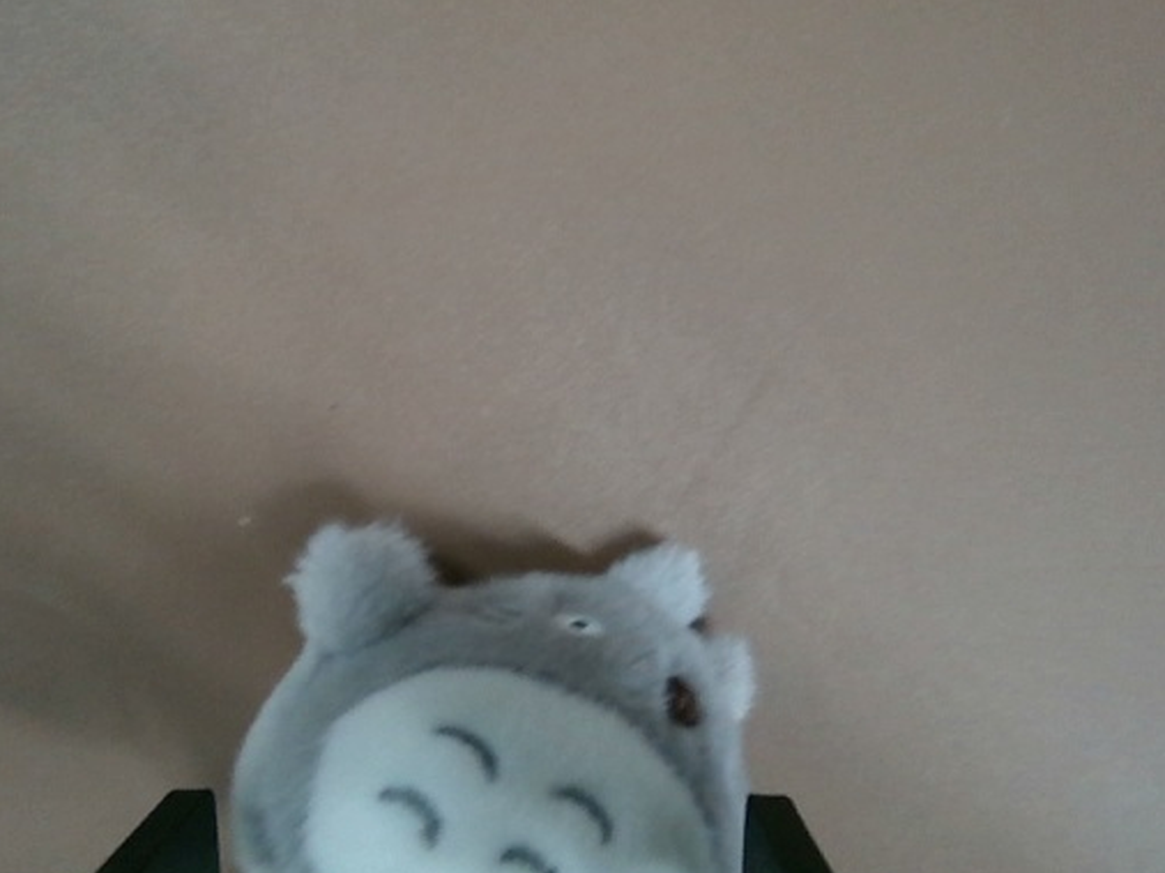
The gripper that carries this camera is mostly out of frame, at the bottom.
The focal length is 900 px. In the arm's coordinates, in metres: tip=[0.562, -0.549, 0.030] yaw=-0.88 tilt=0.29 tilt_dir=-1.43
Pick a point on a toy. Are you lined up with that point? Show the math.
Toy: at (496, 821)
Going straight down, the gripper lands at: (480, 845)
Gap right in the image ≈ 0.000 m
Gap up in the image ≈ 0.014 m
Image right, in the arm's axes = (cos(yaw), sin(yaw)) = (cos(-0.88), sin(-0.88)) = (0.637, -0.771)
Image up, in the arm's axes = (-sin(yaw), cos(yaw)) = (0.771, 0.637)
Move = gap right × image right + gap up × image up = 0.000 × (0.637, -0.771) + 0.014 × (0.771, 0.637) = (0.011, 0.009) m
Target = tip + move = (0.562, -0.549) + (0.011, 0.009) = (0.573, -0.540) m
Length of the move = √(0.011² + 0.009²) = 0.014 m
Lined up (within 0.02 m)? 0.014 < 0.02, so yes
